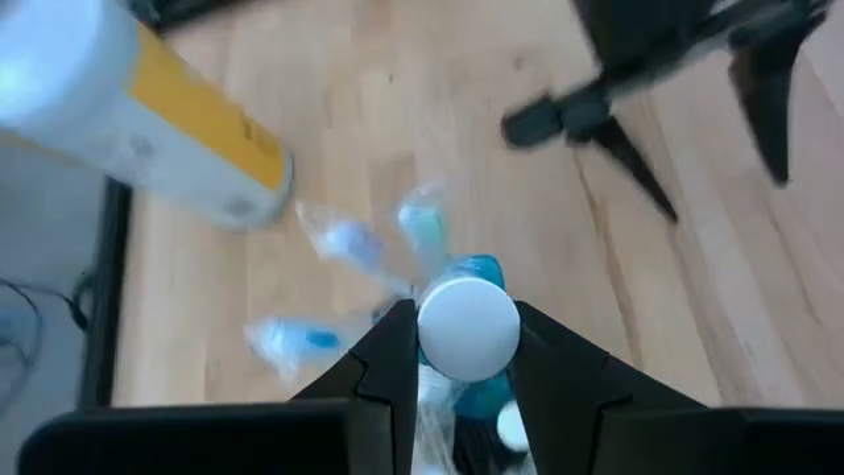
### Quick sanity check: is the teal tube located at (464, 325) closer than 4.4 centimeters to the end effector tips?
yes

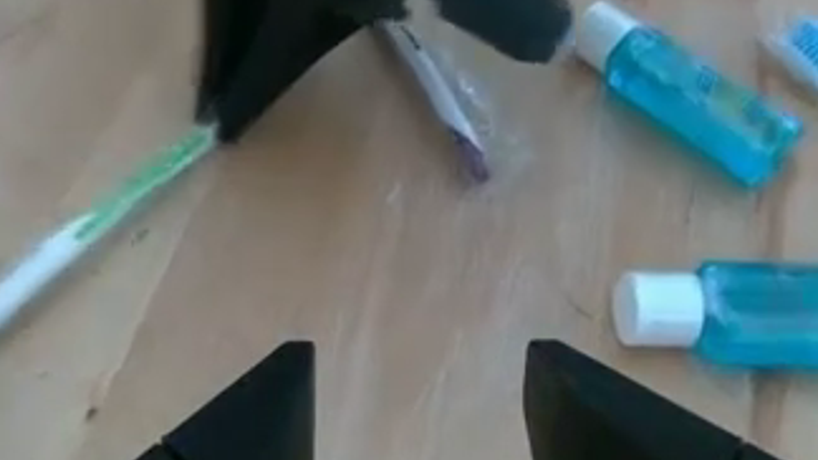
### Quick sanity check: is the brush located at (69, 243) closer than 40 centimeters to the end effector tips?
yes

